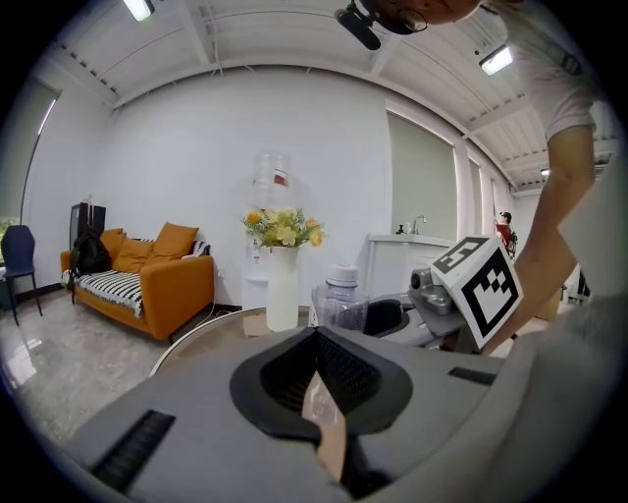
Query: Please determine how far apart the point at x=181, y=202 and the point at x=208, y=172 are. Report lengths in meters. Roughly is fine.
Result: 0.39 meters
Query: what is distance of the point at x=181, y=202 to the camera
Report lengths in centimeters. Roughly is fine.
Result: 107 centimeters
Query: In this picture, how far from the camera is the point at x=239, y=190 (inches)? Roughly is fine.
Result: 45 inches
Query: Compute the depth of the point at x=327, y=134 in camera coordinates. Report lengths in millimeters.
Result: 1215 millimeters
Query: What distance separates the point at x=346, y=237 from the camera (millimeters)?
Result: 1317 millimeters
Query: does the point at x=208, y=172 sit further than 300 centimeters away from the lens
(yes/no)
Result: No
